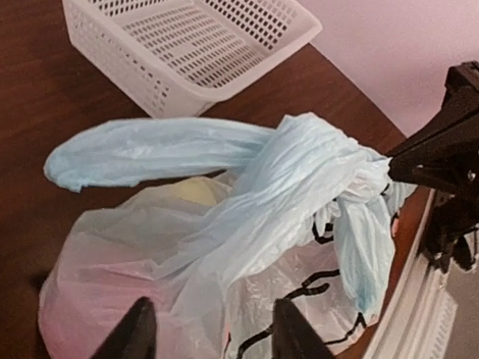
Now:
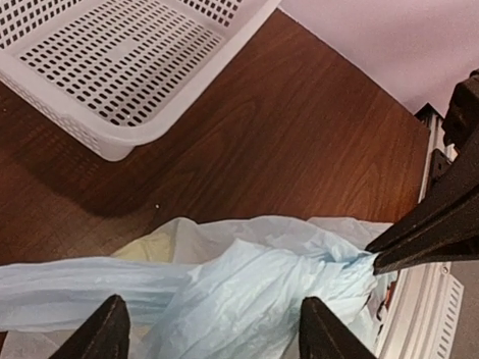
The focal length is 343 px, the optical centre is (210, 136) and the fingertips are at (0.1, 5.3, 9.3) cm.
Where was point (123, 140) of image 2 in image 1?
[198, 94]
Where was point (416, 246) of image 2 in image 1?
[417, 155]
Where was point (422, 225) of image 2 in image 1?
[421, 141]
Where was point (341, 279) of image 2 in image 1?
[370, 163]
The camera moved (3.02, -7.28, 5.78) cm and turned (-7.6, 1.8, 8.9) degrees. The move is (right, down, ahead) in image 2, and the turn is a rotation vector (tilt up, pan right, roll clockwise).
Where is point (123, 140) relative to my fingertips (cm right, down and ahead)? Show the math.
In image 1: (198, 94)
Lens distortion: small
Corrected for the turn = (198, 94) rotated by (7.6, -1.8, -8.9) degrees = (177, 50)
Shift in y = 50 - 140 = -90 px
Pixels from centre = 50 - 136 = -86 px
Depth = (focal length * move down - pixels from centre * move ahead) / shift = (343 * (-7.28) - (-86) * 5.78) / (-90) = (-2497.04 - (-497.08)) / (-90) = -1999.96 / (-90) = 22.2 cm
Right of the camera = (x - centre x) * depth / focal length = (123 - 210) * 22.2 / 343 = -5.6 cm
Down from the camera = (y - centre y) * depth / focal length = (140 - 136) * 22.2 / 343 = 0.3 cm
Offset = (right, down, depth) - fingertips = (-5.6, 0.3, 22.2) - (0.1, 5.3, 9.3) = (-5.7, -5.0, 12.9) cm
Between the fingers? no
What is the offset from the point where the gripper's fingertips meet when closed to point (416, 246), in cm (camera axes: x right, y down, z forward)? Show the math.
In image 1: (417, 155)
Lens distortion: too large to triangulate
Depth by eye ≈ 11.4 cm
Right of the camera ≈ 8.1 cm
Down from the camera ≈ 4.3 cm
Offset = (right, down, depth) - fingertips = (8.1, 4.3, 11.4) - (0.1, 5.3, 9.3) = (8.0, -1.0, 2.1) cm
Between the fingers? no
